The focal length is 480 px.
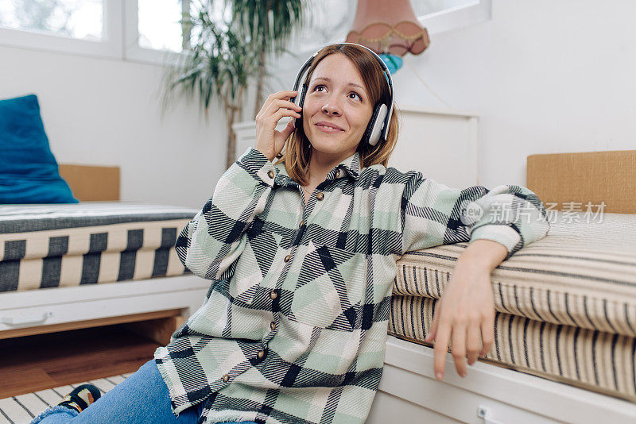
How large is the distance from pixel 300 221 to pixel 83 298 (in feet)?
2.95

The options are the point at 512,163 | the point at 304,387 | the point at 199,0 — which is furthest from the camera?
the point at 199,0

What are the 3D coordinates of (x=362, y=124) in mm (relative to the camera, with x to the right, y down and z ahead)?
(80, -160, 870)

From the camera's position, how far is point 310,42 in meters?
2.66

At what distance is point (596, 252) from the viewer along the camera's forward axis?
1.95 feet

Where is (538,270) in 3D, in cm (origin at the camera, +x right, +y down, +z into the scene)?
(27, 7, 59)

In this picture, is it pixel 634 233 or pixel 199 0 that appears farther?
pixel 199 0

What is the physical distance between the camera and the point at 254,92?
118 inches

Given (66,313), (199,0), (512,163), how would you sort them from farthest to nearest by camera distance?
(199,0), (512,163), (66,313)

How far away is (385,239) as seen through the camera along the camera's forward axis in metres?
0.77

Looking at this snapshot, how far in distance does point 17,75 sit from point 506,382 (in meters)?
2.49

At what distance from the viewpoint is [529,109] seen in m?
1.72

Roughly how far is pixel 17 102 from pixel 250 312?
76.0 inches

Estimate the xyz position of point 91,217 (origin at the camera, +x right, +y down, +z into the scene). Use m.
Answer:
(-0.67, 0.02, 1.41)

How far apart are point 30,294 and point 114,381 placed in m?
0.33

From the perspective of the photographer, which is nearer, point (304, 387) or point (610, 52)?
point (304, 387)

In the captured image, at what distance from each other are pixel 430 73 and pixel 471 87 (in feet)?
0.70

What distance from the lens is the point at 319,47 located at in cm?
258

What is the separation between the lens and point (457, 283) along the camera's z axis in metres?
0.62

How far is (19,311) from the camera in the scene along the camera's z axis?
1.29m

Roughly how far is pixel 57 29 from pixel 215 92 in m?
0.85

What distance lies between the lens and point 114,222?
4.74 feet
